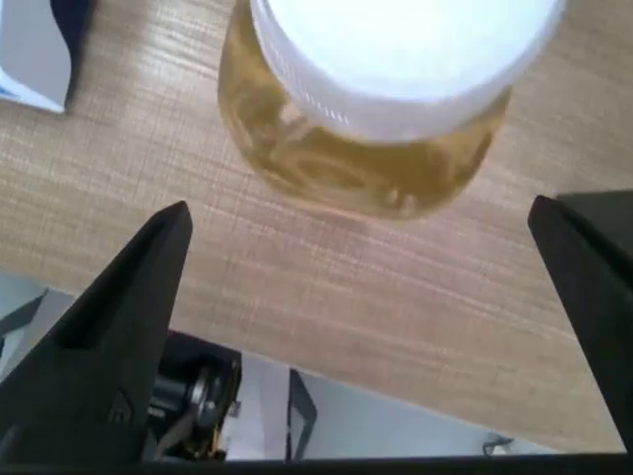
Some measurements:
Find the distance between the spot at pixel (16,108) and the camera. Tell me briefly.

The depth of the spot at pixel (16,108) is 20.8cm.

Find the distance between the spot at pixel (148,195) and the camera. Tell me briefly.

The depth of the spot at pixel (148,195) is 21.1cm.

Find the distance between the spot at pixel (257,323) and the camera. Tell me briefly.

The depth of the spot at pixel (257,323) is 21.4cm.

